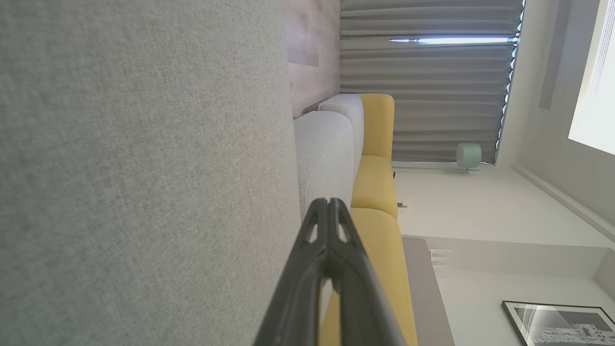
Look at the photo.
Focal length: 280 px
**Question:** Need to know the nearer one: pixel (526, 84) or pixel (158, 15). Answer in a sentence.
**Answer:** The closer one is pixel (158, 15).

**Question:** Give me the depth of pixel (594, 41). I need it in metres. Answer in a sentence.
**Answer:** It's about 2.18 m away.

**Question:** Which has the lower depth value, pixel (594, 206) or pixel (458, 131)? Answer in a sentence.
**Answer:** Pixel (594, 206) is closer to the camera.

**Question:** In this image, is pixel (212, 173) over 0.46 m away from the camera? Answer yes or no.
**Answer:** No.

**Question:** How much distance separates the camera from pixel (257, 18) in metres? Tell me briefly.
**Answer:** Roughly 0.25 m from the viewpoint.

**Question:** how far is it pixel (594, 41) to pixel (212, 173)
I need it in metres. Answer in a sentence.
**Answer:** My estimate is 3.46 m.

